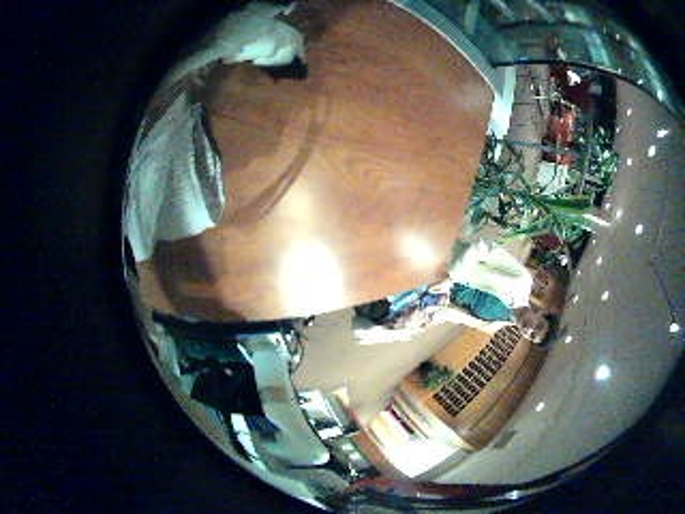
> depth from camera for pixel (452, 195)
In centimetres, please.
38.6 centimeters
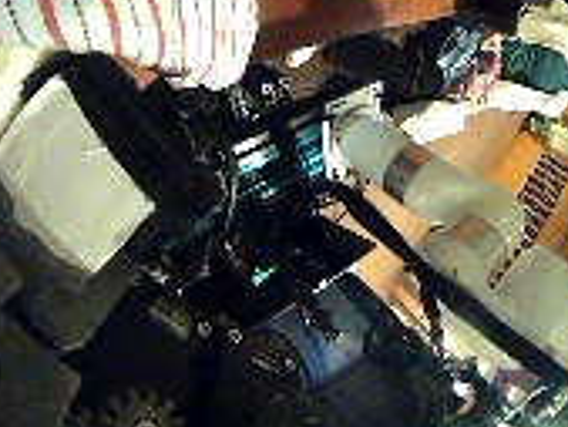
> depth from camera for pixel (475, 48)
In centimetres, please.
56.3 centimeters
